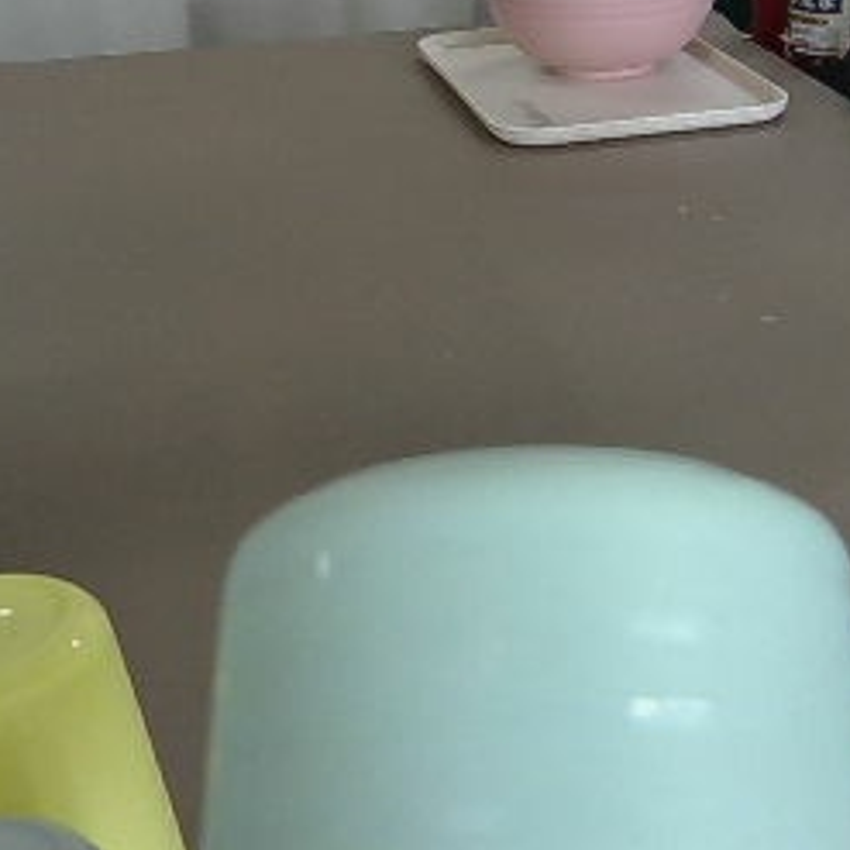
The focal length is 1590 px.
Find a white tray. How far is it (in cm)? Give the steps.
Pixel: (703, 91)
Edge pixels: (450, 83), (787, 100)
Size in pixels = √((787 − 450)² + (100 − 83)²) = 337 px
True size ≈ 25.8 cm
Distance from the camera = focal length × true size ÷ size in pixels = 1590 × 25.8 ÷ 337 = 121.7 cm
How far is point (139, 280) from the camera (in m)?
0.897
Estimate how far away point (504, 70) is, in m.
1.270
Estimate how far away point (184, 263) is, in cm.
91.7
